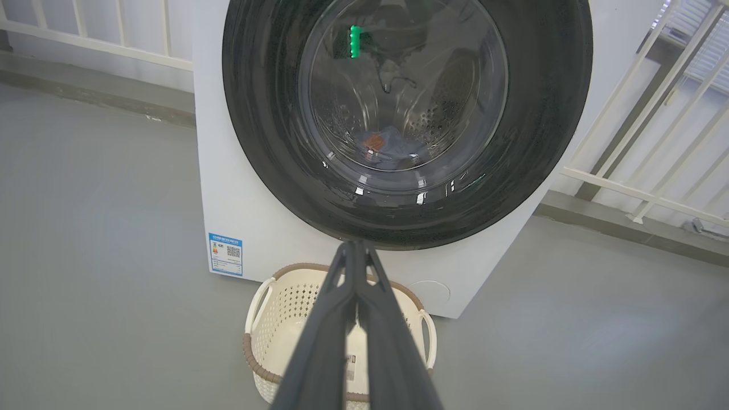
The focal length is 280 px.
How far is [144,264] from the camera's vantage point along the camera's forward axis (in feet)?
1.930

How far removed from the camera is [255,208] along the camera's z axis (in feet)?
1.640

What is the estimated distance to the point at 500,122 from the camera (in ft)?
1.286

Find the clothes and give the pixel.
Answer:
(393, 151)

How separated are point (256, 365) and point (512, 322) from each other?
0.630 m

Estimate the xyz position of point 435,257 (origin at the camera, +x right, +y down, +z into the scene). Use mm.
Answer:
(142, 118, 542)

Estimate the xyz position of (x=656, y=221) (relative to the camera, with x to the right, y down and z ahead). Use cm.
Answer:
(131.9, 10.7, 119.1)

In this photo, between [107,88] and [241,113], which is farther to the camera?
[107,88]

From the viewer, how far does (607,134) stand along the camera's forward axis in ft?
3.681

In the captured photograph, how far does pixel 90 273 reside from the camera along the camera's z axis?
1.757 ft

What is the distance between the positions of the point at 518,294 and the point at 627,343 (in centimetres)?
32.0

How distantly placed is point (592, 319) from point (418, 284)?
61.1 centimetres

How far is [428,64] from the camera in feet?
1.313

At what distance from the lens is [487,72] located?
1.216 feet

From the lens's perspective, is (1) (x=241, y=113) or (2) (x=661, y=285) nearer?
(1) (x=241, y=113)

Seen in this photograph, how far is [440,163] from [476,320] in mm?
440

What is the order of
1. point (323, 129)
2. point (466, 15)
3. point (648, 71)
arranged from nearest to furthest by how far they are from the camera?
point (466, 15), point (323, 129), point (648, 71)

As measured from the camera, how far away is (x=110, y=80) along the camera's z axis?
1.070 metres
